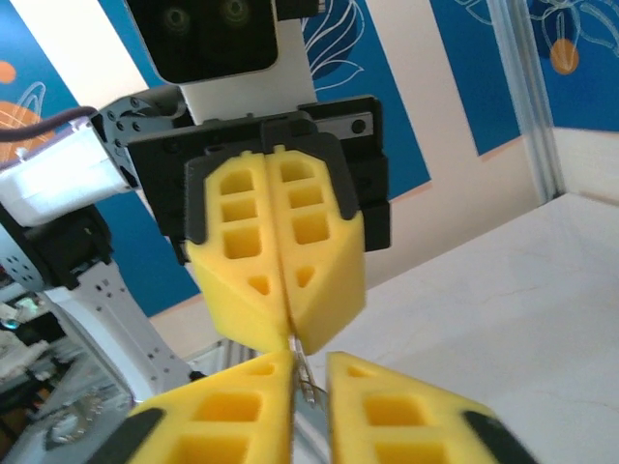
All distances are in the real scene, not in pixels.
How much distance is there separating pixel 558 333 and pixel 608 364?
0.067 meters

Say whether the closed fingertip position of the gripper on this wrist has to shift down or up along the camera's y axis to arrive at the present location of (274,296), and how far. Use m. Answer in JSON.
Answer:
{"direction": "up", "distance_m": 0.018}

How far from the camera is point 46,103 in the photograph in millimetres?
660

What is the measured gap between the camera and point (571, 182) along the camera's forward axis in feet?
2.507

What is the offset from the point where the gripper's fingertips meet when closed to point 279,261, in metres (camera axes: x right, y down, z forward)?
(-0.009, -0.026, 0.006)

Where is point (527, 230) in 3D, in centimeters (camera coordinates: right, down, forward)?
(41.4, -0.3, 71.0)

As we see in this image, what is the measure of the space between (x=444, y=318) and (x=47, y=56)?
0.790 m

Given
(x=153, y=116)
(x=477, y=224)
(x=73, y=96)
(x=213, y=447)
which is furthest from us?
(x=477, y=224)

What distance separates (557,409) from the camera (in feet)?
1.334

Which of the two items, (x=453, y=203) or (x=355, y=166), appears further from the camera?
(x=453, y=203)

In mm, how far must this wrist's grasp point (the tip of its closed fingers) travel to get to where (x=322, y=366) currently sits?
566

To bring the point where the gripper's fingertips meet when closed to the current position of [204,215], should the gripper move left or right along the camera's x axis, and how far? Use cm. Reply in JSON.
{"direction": "left", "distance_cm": 3.1}

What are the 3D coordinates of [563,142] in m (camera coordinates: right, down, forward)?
(0.499, -0.174, 0.734)

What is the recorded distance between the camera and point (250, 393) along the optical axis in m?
0.071

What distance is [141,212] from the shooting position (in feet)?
2.416

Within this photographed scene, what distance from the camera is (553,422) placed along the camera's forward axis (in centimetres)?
39.6

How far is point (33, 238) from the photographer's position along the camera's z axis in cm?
37.3

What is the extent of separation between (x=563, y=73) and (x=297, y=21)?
718 mm

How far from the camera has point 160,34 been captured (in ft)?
0.378

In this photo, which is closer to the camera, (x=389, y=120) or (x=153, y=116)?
(x=153, y=116)

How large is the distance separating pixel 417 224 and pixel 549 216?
24.6 cm

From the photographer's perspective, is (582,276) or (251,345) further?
(582,276)

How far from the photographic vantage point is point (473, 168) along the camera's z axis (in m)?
0.788

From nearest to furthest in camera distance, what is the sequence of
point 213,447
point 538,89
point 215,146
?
point 213,447 → point 215,146 → point 538,89

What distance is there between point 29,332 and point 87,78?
94.0 centimetres

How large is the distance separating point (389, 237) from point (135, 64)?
0.658m

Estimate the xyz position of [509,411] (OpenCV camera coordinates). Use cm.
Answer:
(22.9, 20.4, 42.7)
